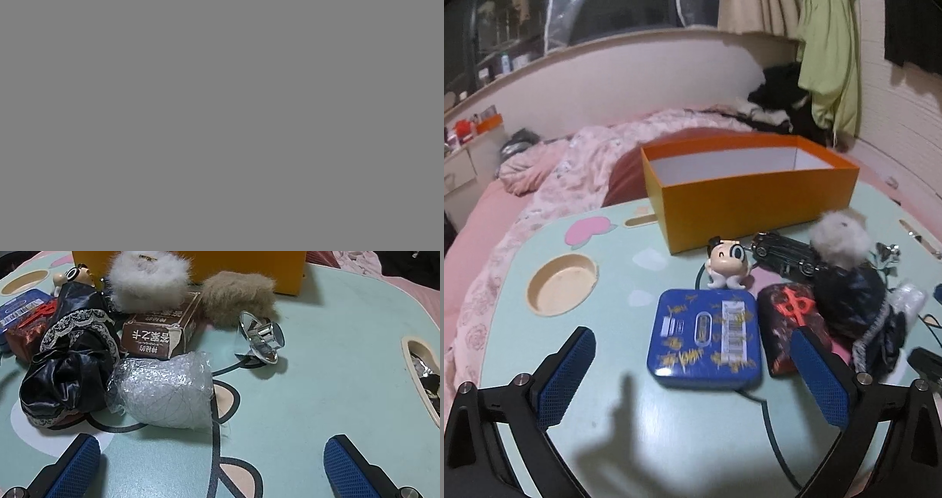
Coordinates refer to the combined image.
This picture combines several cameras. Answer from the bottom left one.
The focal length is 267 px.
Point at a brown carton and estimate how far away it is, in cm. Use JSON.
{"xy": [165, 331], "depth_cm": 15.0}
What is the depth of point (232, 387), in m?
0.14
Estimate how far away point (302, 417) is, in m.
0.13
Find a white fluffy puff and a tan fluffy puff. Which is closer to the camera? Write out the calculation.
White fluffy puff: pixel (147, 281), depth ≈ 14.5 cm
Tan fluffy puff: pixel (238, 297), depth ≈ 17.5 cm
Comparison: 14.5 < 17.5
Closer to the camera: white fluffy puff
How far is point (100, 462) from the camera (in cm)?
10.6
